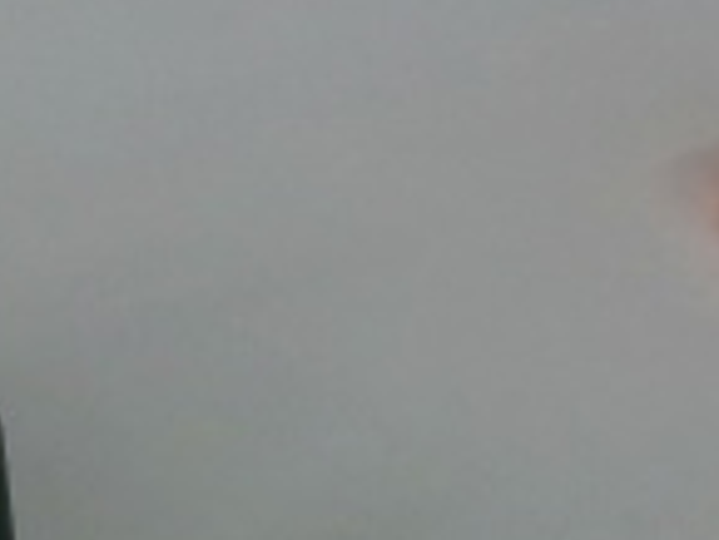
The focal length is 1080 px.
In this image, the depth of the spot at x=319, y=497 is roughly 21.1 centimeters.
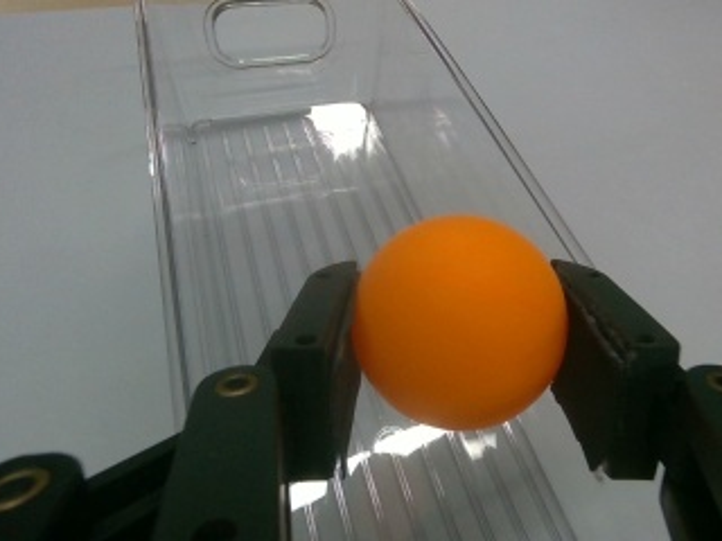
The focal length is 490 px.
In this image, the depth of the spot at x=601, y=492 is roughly 15.4 centimeters.
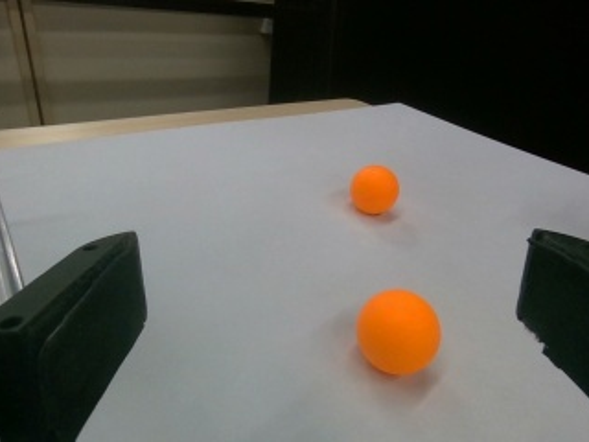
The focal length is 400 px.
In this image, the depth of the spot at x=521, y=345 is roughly 22.7 centimeters.
